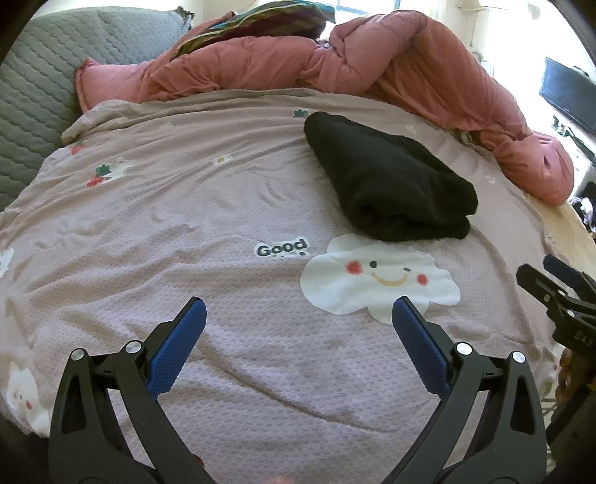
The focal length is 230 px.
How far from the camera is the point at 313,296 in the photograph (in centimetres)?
16.9

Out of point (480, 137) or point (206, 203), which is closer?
point (206, 203)

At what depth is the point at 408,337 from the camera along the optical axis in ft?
0.284

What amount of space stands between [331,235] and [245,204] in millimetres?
102

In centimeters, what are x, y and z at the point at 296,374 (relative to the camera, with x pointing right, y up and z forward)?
(-0.1, -8.6, 12.6)

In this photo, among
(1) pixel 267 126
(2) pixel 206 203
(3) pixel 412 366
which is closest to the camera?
(3) pixel 412 366

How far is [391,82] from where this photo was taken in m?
0.539

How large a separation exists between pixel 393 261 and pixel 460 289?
7.8cm

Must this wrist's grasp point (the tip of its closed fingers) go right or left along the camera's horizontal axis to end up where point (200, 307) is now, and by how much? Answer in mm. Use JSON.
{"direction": "left", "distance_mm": 48}

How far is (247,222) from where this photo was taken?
0.746 ft

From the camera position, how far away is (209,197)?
25.7cm

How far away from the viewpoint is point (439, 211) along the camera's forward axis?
0.221m

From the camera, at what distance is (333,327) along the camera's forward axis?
0.504ft

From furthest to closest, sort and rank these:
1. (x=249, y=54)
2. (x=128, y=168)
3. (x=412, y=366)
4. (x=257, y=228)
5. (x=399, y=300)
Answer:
(x=249, y=54) → (x=128, y=168) → (x=257, y=228) → (x=412, y=366) → (x=399, y=300)

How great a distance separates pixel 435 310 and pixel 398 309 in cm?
9.3

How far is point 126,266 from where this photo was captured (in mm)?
165

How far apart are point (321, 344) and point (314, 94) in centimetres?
58.7

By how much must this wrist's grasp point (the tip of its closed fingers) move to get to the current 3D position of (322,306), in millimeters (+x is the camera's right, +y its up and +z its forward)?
(18, -16, 34)

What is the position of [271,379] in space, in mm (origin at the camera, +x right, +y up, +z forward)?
(-16, -87, 121)

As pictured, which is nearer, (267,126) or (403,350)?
(403,350)

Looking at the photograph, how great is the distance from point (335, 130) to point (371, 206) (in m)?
0.139

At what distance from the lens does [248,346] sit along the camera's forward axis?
137 mm

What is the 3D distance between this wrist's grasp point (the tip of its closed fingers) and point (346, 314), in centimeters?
5.3

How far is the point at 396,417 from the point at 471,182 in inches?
17.83

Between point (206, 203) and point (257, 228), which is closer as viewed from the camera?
point (257, 228)

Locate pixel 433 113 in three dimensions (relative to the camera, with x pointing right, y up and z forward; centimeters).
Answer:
(40.5, 37.1, 52.4)

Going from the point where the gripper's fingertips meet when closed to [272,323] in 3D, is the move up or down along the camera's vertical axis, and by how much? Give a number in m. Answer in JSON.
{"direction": "down", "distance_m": 0.025}
